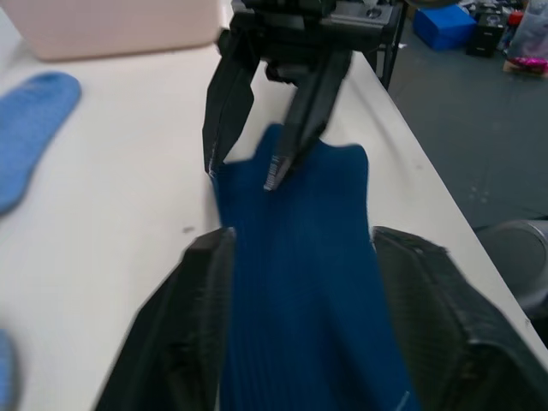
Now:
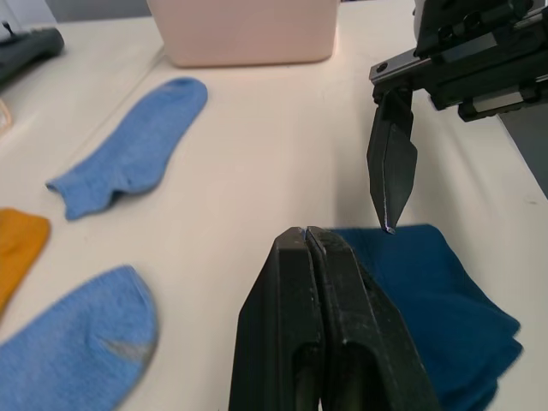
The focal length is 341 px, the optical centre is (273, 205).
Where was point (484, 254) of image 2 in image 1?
[376, 222]
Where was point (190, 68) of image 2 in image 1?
[58, 61]
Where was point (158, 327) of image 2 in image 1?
[22, 373]
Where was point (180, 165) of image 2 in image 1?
[49, 174]
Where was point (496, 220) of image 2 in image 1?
[385, 186]
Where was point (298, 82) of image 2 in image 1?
[183, 68]
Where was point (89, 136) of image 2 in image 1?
out of view
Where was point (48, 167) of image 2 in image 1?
out of view
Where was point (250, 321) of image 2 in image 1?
on the gripper
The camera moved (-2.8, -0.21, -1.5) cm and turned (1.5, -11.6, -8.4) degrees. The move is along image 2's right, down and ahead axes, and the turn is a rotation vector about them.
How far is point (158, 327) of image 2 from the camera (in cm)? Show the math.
In image 1: (22, 373)
Lens distortion: small
Without the rotation = (22, 373) rotated by (-1.5, 11.6, 8.4) degrees = (95, 334)
Shift in x = 95 - 158 = -63 px
Pixels from centre = 95 - 273 = -178 px
Depth = (focal length * move right - pixels from centre * move ahead) / shift = (341 * (-2.8) - (-178) * (-1.5)) / (-63) = (-954.8 - 267) / (-63) = -1221.8 / (-63) = 19.4 cm
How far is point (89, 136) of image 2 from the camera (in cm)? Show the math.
In image 1: out of view, so can't triangulate
Estimated depth ~ 34.9 cm
